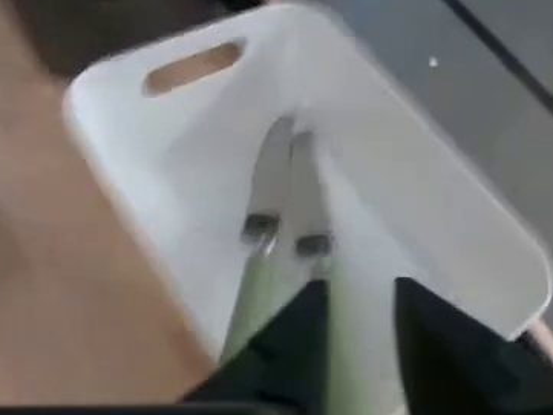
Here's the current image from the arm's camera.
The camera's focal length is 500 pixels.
Give me the depth of point (43, 62). Round it. Answer in a sentence.
Answer: In camera coordinates, point (43, 62) has a depth of 0.31 meters.
Is point (49, 80) less than 0.2 meters from the camera? True or false?
Answer: false
dist point (547, 6) to point (49, 80)? Round it. Answer in a sentence.
Answer: Point (49, 80) lies at a distance from point (547, 6) of about 2.10 meters.
Let me know the depth of point (547, 6). Round it. Answer in a sentence.
Answer: The camera depth at point (547, 6) is 1.88 meters.
Depth estimate for point (311, 22), please. Round it. Answer in a sentence.
Answer: By my estimate, point (311, 22) is 0.26 meters from the camera.
